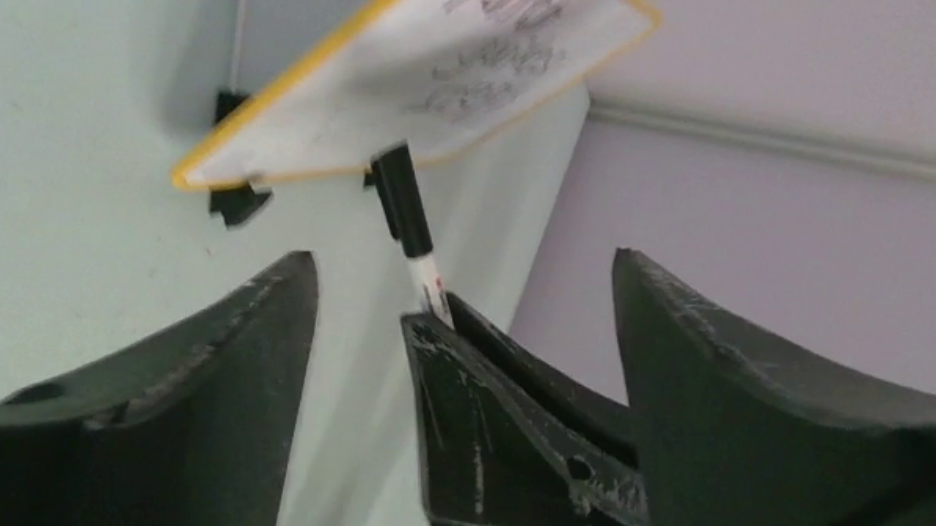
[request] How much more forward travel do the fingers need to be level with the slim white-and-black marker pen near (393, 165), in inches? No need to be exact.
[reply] About 3in.
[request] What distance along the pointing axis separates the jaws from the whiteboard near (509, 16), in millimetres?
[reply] About 190mm.
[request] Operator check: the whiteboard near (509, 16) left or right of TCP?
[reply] Right.
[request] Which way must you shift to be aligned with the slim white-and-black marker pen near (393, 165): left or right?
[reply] Left.
